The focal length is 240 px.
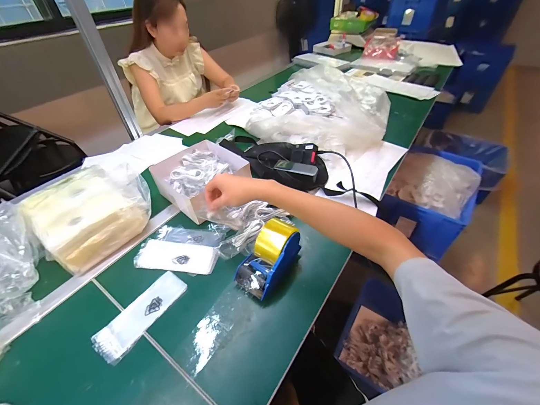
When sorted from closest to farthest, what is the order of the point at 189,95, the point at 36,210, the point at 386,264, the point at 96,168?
the point at 386,264 < the point at 36,210 < the point at 96,168 < the point at 189,95

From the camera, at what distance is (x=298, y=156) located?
2.450 ft

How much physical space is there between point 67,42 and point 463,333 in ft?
6.922

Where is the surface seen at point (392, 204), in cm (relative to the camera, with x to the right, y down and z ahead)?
(57.1, 0.9, 113.5)

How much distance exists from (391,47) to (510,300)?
1.597 meters

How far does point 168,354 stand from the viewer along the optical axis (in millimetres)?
433

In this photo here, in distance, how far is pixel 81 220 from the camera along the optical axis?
529 millimetres

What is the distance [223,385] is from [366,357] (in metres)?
0.959

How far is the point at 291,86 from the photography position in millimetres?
1135

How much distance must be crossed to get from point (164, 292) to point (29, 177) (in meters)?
1.407

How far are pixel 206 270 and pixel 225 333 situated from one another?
14.5 cm

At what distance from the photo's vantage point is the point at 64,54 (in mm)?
1453

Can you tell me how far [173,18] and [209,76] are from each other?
1.189ft

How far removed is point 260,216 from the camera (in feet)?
2.085

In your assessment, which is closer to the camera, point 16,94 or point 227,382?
point 227,382

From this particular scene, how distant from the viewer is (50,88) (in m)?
1.487

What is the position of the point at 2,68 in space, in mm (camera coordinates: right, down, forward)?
(-1410, -707, 1290)

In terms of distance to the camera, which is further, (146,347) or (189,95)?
(189,95)

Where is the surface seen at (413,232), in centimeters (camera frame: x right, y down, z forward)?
(69.6, 14.7, 118.5)

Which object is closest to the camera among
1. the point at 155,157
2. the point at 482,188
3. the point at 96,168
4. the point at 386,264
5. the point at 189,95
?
the point at 386,264

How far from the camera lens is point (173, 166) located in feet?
2.398

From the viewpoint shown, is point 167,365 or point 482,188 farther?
point 482,188

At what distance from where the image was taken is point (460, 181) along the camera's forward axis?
44.65 inches
